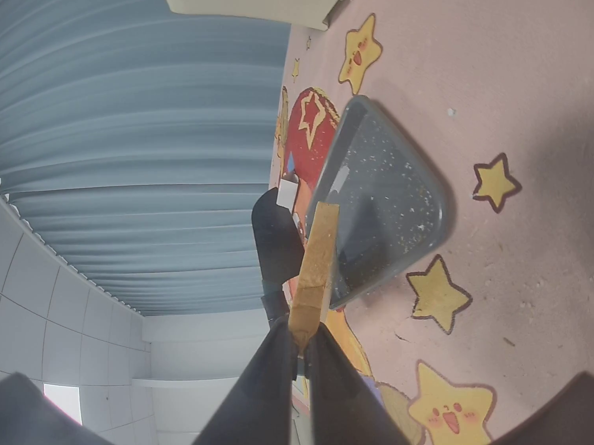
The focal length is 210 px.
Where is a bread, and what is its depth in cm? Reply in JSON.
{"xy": [317, 267], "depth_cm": 9.0}
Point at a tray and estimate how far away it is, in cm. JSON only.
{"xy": [397, 196], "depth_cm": 10.1}
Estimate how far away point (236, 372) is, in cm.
291.6
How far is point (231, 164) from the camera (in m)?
1.099
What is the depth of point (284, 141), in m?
0.383
